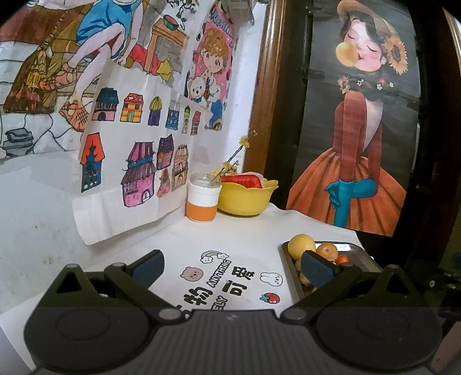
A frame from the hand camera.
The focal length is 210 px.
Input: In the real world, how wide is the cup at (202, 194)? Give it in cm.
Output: About 7.5 centimetres.
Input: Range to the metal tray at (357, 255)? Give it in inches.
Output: About 16.6 inches.
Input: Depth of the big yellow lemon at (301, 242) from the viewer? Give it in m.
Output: About 0.395 metres.
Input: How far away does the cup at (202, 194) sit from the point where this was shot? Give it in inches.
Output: About 19.7 inches.
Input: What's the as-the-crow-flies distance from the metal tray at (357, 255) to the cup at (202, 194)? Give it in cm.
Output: About 39.6 centimetres.
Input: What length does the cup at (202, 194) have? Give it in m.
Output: About 0.115 metres.
